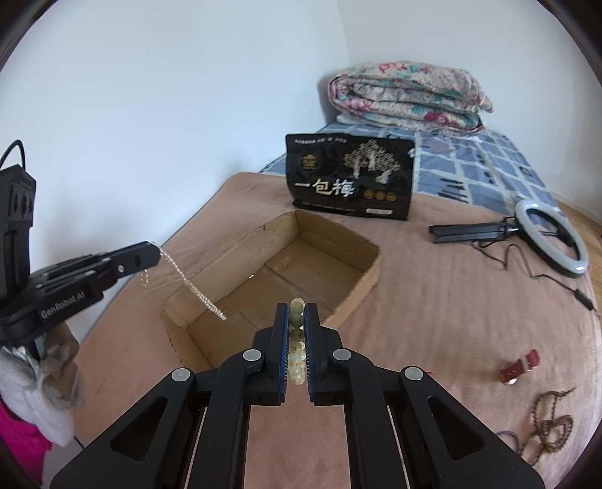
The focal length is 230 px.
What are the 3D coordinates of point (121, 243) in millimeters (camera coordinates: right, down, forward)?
(-365, -13, 385)

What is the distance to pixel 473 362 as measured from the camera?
193 mm

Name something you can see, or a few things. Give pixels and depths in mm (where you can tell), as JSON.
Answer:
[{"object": "red strap", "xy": [519, 366]}, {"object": "open cardboard box", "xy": [362, 292]}, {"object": "ring light", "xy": [550, 233]}, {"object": "brown bead string", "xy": [553, 425]}, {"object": "folded quilt", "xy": [406, 95], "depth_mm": 735}, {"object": "black snack bag", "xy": [350, 177], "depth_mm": 389}]

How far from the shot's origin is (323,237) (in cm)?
35.6

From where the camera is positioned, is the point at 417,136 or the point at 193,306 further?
the point at 417,136

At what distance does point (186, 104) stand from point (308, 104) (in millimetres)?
587

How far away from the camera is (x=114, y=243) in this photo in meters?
0.371

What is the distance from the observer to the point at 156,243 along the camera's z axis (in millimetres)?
465

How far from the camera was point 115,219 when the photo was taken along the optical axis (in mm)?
362

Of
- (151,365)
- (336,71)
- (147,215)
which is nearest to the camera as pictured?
(151,365)

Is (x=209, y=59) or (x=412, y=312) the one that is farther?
(x=209, y=59)

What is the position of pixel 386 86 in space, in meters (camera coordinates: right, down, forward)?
(0.383, -0.690, 0.742)

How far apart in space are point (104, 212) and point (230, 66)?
1.619ft

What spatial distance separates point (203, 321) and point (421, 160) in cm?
70.4

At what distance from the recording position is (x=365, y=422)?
4.6 cm

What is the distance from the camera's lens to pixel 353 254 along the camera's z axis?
32.0 cm

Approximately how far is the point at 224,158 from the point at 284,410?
589 mm

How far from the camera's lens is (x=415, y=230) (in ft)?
1.225
